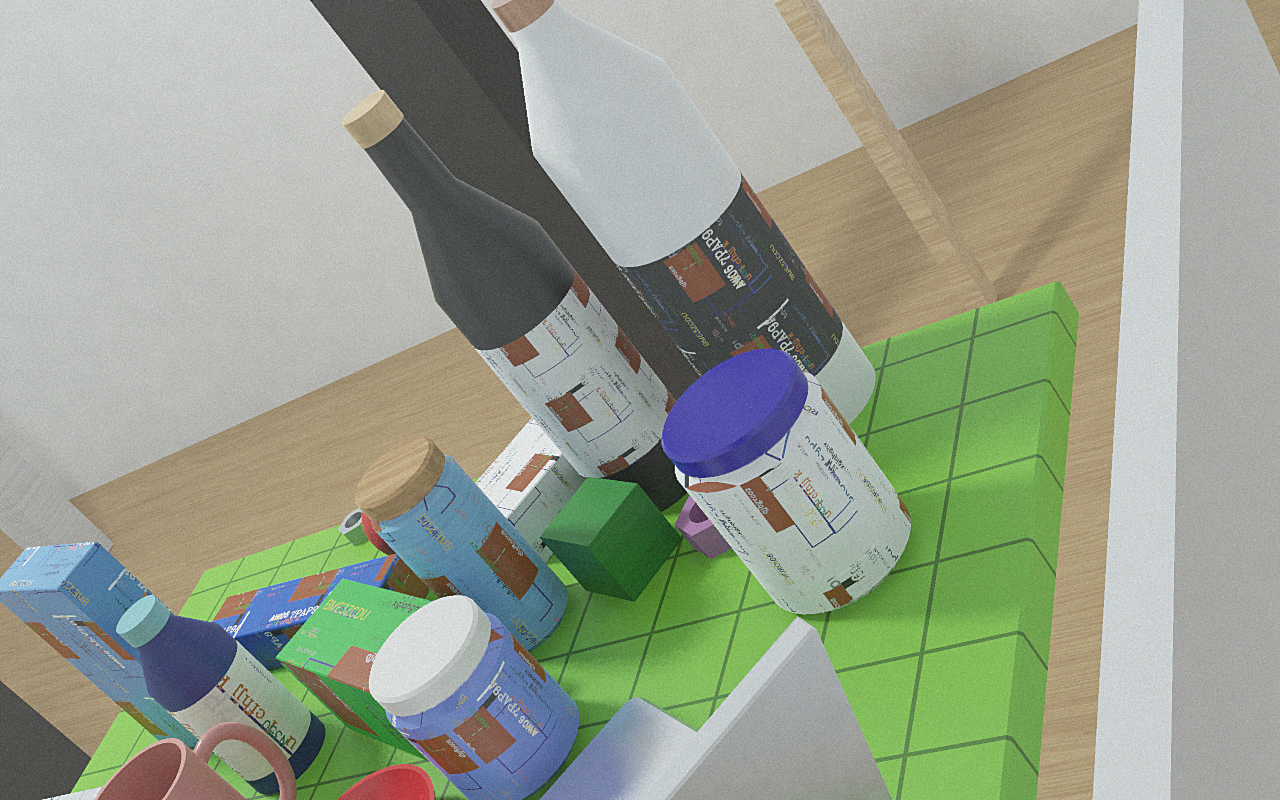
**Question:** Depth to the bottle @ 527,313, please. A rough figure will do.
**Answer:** 91 centimeters

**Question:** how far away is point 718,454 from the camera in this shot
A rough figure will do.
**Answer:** 77 centimeters

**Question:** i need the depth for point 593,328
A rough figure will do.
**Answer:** 94 centimeters

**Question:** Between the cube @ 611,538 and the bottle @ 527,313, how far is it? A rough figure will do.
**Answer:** 14 centimeters

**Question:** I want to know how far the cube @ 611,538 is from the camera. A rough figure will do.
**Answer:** 92 centimeters

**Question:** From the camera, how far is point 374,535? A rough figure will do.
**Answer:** 110 centimeters

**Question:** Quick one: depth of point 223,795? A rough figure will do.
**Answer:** 88 centimeters

